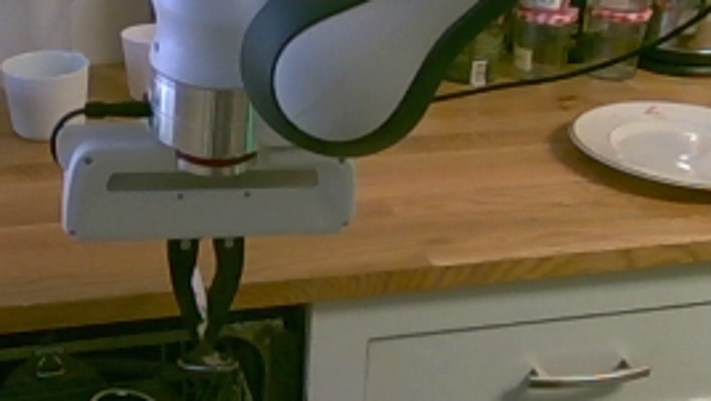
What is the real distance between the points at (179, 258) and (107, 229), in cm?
5.9
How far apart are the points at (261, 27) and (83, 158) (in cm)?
18.8
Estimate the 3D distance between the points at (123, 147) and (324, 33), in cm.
20.4
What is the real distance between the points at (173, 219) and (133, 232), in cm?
2.9
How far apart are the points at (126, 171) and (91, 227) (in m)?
0.047
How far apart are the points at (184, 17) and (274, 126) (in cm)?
10.6
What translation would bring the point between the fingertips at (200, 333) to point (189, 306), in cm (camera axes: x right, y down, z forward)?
-0.7, -2.3, -2.8
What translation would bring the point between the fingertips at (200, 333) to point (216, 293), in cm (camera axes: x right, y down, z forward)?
1.2, -3.3, -3.1
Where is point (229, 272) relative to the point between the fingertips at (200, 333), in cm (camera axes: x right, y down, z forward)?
2.1, -4.9, -3.9
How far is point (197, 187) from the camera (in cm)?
70.9
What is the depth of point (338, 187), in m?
0.719
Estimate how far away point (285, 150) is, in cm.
69.1
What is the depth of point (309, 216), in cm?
73.1
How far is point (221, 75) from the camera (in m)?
0.642
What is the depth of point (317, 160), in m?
0.703
